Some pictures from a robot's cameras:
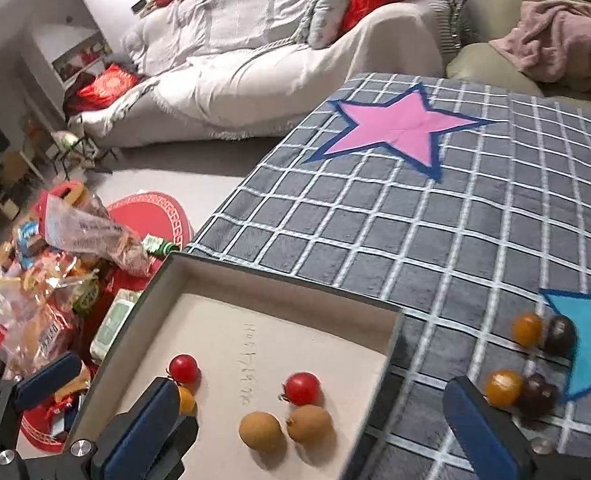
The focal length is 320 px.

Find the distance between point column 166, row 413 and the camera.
Seen from the camera, point column 166, row 413 lies at a depth of 0.090 m.
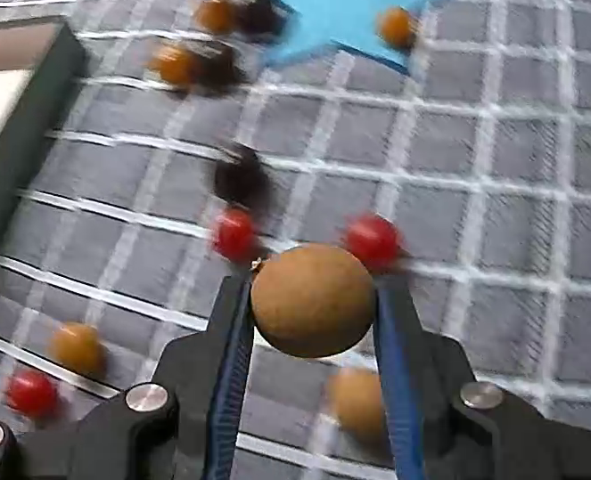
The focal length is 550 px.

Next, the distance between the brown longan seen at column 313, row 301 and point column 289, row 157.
Going straight from the brown longan seen at column 313, row 301 to point column 289, row 157 covers 0.157 m.
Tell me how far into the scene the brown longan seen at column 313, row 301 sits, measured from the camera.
The camera is separated from the brown longan seen at column 313, row 301 by 0.111 m.
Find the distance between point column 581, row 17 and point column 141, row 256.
In the real scene, point column 581, row 17 and point column 141, row 256 are separated by 0.266 m, point to point.
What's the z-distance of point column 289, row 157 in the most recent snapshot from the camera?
As far as I can tell, point column 289, row 157 in the most recent snapshot is 0.259 m from the camera.
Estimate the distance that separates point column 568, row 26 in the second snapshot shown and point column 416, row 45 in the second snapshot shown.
In the real scene, point column 568, row 26 in the second snapshot shown and point column 416, row 45 in the second snapshot shown are separated by 0.088 m, point to point.
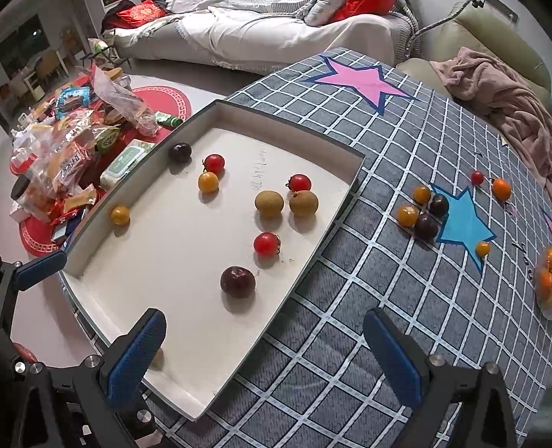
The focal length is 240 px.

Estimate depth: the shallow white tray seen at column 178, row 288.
The estimated depth of the shallow white tray seen at column 178, row 288 from the camera is 0.192 m.
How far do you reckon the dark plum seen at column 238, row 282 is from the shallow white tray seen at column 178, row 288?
Straight-line distance, the dark plum seen at column 238, row 282 to the shallow white tray seen at column 178, row 288: 0.062 m.
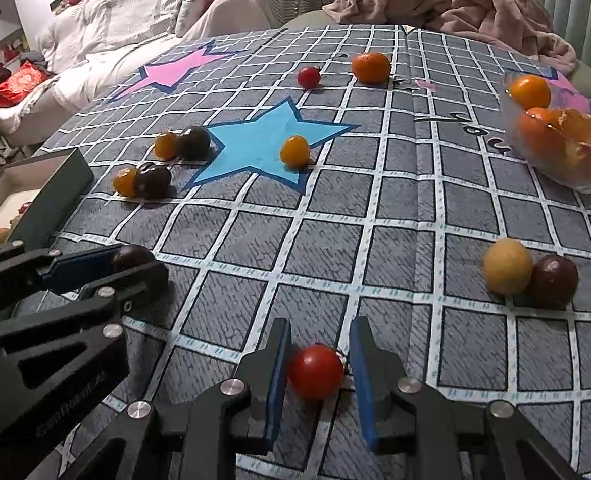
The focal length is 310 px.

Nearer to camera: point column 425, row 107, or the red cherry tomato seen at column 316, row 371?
When point column 425, row 107 and the red cherry tomato seen at column 316, row 371 are compared by distance to the camera, the closer is the red cherry tomato seen at column 316, row 371.
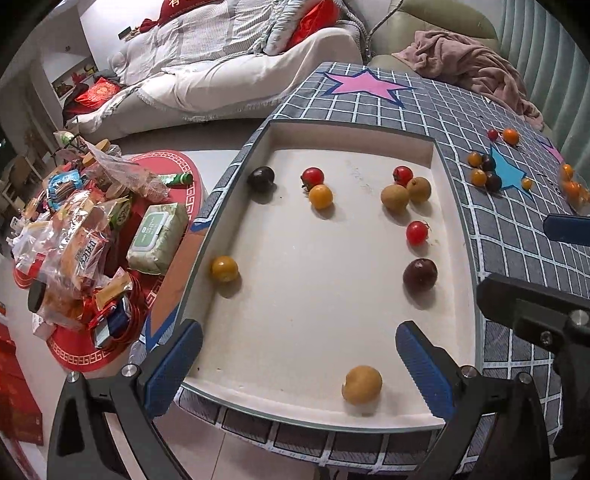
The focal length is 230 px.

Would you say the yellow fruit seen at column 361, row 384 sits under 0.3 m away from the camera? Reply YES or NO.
YES
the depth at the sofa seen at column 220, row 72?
Looking through the camera, the sofa seen at column 220, row 72 is about 0.903 m away.
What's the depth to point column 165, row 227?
Relative to the camera, point column 165, row 227 sits at a depth of 0.410 m.
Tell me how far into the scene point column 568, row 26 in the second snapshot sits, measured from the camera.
The distance between the camera and point column 568, row 26 in the second snapshot comes out to 0.257 m.
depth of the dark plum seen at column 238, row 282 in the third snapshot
The camera is separated from the dark plum seen at column 238, row 282 in the third snapshot by 0.176 m.
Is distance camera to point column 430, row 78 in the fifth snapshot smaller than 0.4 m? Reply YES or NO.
NO
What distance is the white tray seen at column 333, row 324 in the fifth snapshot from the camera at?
The white tray seen at column 333, row 324 in the fifth snapshot is at a depth of 0.158 m.
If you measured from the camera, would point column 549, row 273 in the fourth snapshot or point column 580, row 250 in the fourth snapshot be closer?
Depth-wise, of point column 549, row 273 in the fourth snapshot and point column 580, row 250 in the fourth snapshot, the nearer is point column 549, row 273 in the fourth snapshot.
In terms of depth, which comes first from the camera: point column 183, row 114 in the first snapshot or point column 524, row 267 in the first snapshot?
Between point column 183, row 114 in the first snapshot and point column 524, row 267 in the first snapshot, the one more in the foreground is point column 524, row 267 in the first snapshot.
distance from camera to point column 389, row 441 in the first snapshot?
As far as I can tell, point column 389, row 441 in the first snapshot is 0.151 m from the camera.
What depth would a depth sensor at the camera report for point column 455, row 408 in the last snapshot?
From where the picture was taken, point column 455, row 408 in the last snapshot is about 0.045 m away.
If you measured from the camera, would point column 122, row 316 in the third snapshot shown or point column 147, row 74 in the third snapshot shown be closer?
Depth-wise, of point column 122, row 316 in the third snapshot shown and point column 147, row 74 in the third snapshot shown, the nearer is point column 122, row 316 in the third snapshot shown.
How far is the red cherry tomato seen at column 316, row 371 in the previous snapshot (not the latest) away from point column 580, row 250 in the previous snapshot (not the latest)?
The real-world distance between the red cherry tomato seen at column 316, row 371 in the previous snapshot (not the latest) and point column 580, row 250 in the previous snapshot (not the latest) is approximately 0.171 m.
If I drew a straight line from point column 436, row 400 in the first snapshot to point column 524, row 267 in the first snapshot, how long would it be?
The segment joining point column 436, row 400 in the first snapshot and point column 524, row 267 in the first snapshot has a length of 0.126 m.
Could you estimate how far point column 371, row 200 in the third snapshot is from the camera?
The distance between the lens and point column 371, row 200 in the third snapshot is 0.243 m.
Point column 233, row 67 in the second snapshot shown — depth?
From the lens, point column 233, row 67 in the second snapshot shown is about 0.284 m away.
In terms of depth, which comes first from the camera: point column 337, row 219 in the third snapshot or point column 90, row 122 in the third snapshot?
In the depth comparison of point column 337, row 219 in the third snapshot and point column 90, row 122 in the third snapshot, the closer one is point column 337, row 219 in the third snapshot.
